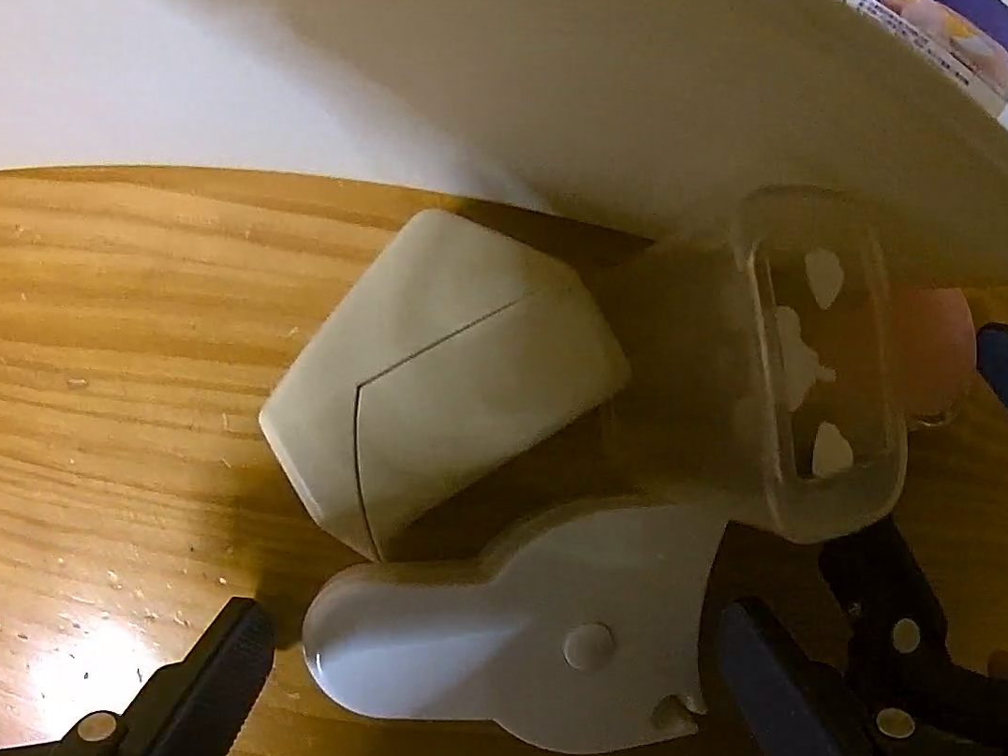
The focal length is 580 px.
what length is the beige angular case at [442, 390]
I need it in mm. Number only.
61
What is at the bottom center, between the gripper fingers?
A white rounded plastic tape dispenser
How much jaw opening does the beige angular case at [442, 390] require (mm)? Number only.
40
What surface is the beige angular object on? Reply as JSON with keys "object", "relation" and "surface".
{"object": "beige angular object", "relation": "on", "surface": "wooden tabletop"}
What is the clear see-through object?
A transparent plastic container
